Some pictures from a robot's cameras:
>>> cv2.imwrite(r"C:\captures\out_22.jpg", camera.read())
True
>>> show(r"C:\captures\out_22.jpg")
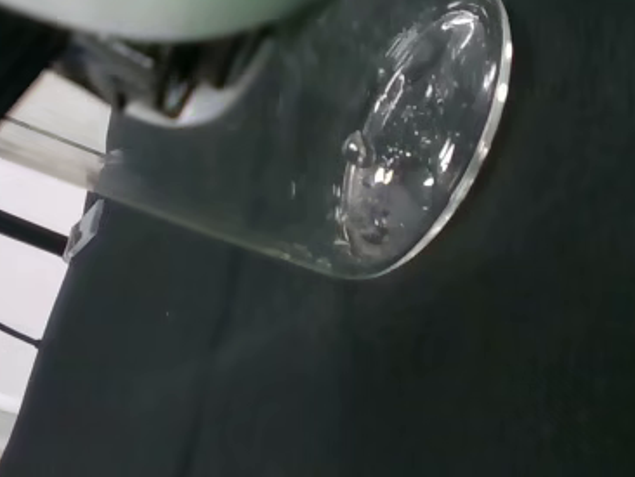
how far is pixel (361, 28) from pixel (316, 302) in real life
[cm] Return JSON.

{"answer_cm": 5.8}

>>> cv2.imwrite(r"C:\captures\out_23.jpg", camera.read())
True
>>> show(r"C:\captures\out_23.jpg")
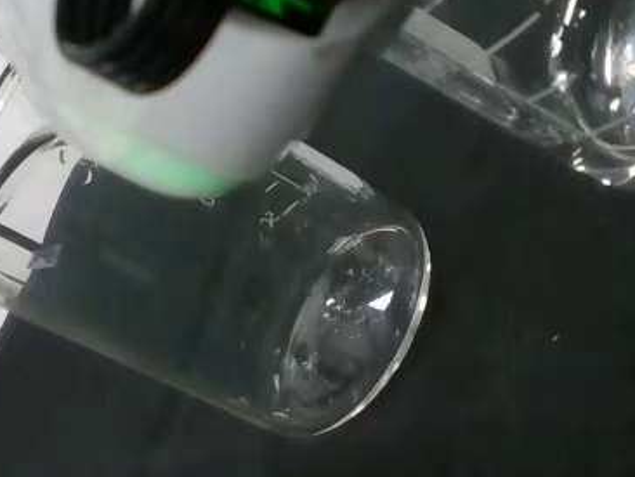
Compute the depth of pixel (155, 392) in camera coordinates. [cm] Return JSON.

{"answer_cm": 33.5}

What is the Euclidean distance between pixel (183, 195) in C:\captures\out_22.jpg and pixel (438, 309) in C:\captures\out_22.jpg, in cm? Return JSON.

{"answer_cm": 4.8}

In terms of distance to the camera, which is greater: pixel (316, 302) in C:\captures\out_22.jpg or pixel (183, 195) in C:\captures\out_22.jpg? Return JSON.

{"answer": "pixel (316, 302) in C:\\captures\\out_22.jpg"}

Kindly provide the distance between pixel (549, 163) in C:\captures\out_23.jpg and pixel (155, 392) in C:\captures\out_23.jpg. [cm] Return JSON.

{"answer_cm": 16.3}

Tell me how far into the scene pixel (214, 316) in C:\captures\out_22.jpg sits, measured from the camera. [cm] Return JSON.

{"answer_cm": 27.6}

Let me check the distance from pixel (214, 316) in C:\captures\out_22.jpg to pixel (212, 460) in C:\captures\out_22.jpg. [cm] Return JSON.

{"answer_cm": 4.6}

